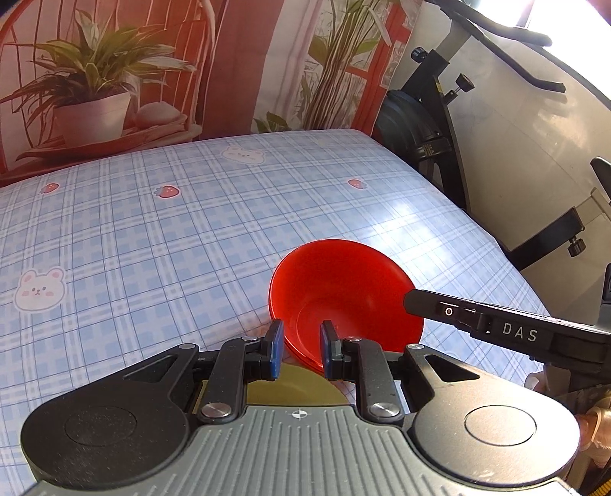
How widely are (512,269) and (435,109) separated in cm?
53.8

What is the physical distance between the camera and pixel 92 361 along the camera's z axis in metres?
0.173

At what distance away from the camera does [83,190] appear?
281mm

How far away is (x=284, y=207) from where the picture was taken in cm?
34.8

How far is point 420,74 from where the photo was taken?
0.679 metres

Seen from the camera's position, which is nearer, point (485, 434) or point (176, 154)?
point (485, 434)

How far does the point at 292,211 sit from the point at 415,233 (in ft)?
0.590

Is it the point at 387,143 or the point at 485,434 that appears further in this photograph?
the point at 387,143

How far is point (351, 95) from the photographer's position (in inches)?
25.00

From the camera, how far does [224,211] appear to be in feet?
1.044

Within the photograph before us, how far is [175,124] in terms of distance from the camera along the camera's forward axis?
0.474 metres

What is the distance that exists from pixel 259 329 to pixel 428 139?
2.516ft

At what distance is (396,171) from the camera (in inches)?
19.67

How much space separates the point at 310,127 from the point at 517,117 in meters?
0.739

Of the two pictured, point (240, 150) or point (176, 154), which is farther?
point (240, 150)

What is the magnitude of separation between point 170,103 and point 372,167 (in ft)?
1.289

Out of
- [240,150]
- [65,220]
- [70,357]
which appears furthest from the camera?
[240,150]

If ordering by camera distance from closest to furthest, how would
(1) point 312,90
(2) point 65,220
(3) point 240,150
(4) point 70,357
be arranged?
(4) point 70,357 < (2) point 65,220 < (3) point 240,150 < (1) point 312,90

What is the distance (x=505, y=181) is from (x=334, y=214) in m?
0.852

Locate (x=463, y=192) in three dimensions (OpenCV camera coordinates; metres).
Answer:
(0.466, -0.186, 0.709)

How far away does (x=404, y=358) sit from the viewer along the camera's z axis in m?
0.090

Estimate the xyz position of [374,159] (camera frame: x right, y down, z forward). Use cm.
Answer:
(13.9, -18.6, 50.7)

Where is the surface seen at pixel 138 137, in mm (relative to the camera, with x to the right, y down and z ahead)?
(-303, -225, 437)
